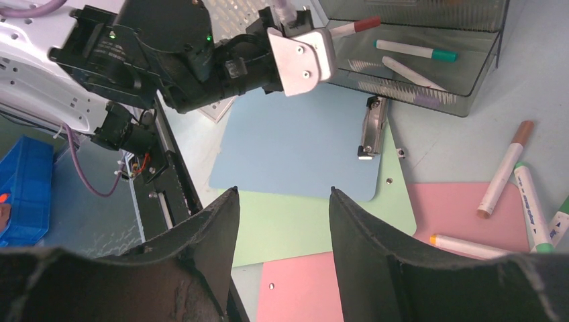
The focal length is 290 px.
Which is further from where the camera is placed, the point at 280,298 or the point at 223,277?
the point at 280,298

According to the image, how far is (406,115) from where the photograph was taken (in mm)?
402

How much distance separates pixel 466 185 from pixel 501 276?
13.77 inches

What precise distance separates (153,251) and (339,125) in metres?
0.391

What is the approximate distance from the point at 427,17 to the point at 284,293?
0.400 m

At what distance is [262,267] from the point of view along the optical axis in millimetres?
422

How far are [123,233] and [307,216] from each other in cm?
42.9

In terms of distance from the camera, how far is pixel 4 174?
901mm

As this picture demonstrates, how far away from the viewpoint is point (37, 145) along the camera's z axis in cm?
88.2

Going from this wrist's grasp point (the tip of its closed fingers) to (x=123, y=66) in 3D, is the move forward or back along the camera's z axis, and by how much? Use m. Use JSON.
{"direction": "forward", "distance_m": 0.112}

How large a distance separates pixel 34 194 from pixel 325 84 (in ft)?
2.756

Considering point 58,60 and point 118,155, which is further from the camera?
point 118,155

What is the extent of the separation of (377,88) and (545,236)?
249 millimetres

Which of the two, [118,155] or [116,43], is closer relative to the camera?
[116,43]

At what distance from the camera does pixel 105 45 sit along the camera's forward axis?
10.10 inches

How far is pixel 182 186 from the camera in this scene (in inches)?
22.60

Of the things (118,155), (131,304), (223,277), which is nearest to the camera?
(131,304)

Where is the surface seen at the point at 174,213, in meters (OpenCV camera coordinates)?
(-0.216, 0.101, 0.557)

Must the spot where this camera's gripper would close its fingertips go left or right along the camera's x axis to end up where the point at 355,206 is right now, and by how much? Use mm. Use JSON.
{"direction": "right", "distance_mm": 29}

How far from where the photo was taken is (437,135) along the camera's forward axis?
37.2 centimetres

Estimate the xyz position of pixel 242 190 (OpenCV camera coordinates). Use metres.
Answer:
(-0.075, 0.050, 0.489)

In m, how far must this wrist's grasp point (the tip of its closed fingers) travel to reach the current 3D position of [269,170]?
0.327

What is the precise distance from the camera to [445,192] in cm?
34.2

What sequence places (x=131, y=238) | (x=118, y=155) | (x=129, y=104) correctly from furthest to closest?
1. (x=118, y=155)
2. (x=131, y=238)
3. (x=129, y=104)

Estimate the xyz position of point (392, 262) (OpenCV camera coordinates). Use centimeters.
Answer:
(2.3, 2.2, 6.3)

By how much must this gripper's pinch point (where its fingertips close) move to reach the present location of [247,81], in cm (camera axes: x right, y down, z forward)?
(-3.8, -9.8, 14.6)

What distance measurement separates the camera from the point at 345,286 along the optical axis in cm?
10.8
